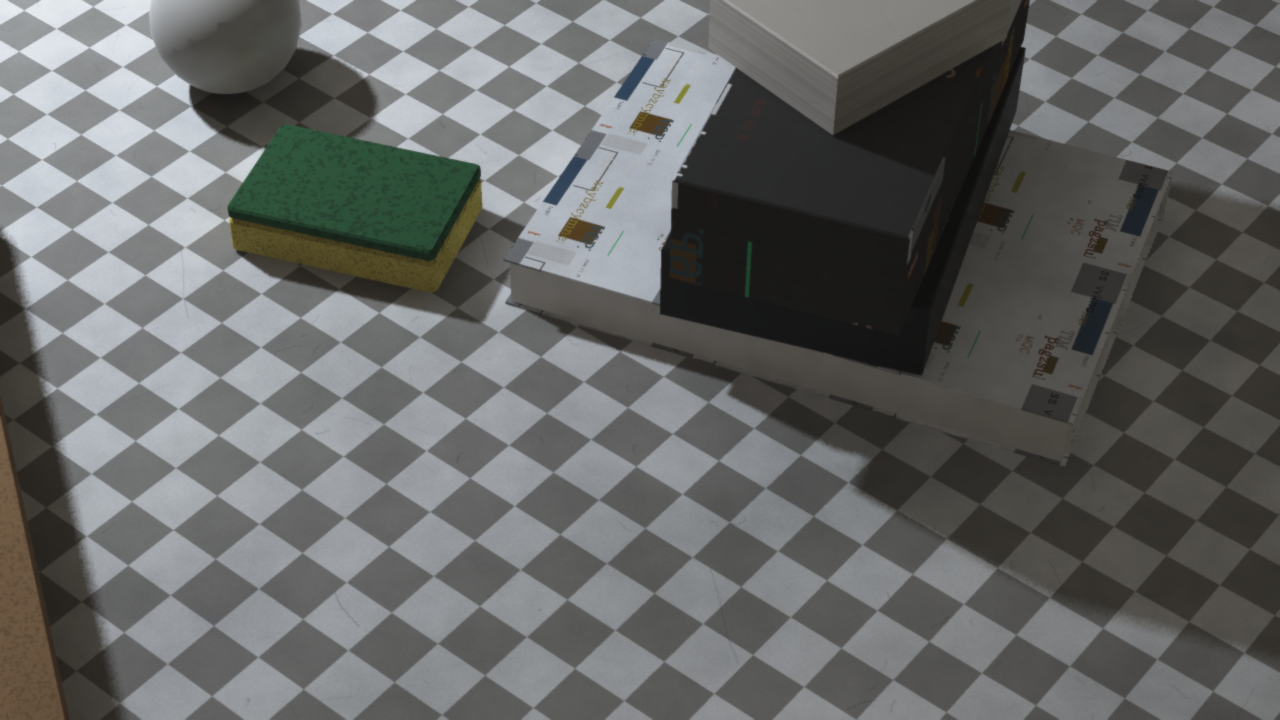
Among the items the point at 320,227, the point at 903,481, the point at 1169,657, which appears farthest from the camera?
the point at 320,227

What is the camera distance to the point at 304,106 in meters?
1.09

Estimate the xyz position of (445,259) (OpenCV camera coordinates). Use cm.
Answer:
(-8.0, -4.1, 100.1)

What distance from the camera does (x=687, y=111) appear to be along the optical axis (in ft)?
3.44

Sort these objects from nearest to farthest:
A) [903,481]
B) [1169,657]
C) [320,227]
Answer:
[1169,657] → [903,481] → [320,227]

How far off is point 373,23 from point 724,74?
0.18 metres

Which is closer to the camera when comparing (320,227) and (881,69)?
(881,69)

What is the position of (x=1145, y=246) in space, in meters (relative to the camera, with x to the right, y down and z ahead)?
(0.213, -0.048, 1.022)

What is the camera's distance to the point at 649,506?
0.92 meters

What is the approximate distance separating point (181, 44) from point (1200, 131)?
1.479 feet

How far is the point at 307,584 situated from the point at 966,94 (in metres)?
0.31

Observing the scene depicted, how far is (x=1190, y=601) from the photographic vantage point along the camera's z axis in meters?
0.89

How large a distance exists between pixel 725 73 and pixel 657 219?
0.338 ft

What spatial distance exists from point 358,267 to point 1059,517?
303mm

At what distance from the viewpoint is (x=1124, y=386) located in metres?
0.97

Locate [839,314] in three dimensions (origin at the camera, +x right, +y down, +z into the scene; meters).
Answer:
(0.074, -0.017, 0.901)

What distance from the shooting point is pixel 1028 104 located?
109.5 centimetres

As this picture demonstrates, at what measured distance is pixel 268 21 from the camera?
1.05 metres

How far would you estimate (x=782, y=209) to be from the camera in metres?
0.88

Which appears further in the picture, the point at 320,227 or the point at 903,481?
the point at 320,227

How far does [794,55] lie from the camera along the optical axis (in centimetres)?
89.9

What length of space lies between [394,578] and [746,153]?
0.666 ft
